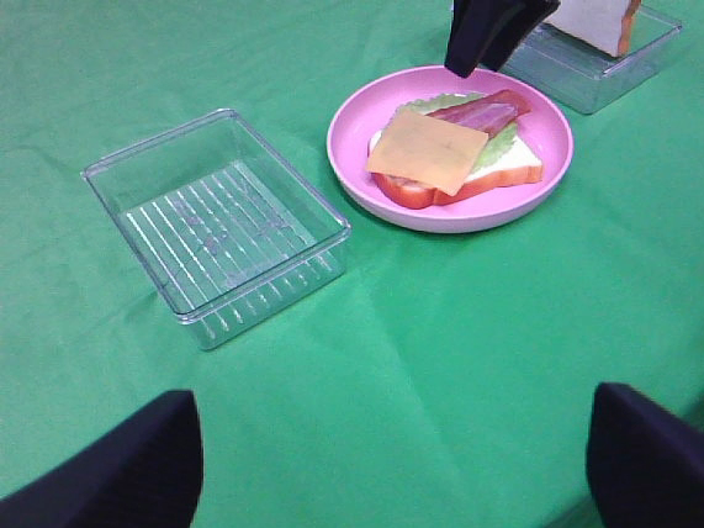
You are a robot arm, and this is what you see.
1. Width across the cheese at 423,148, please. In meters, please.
About 0.085 m
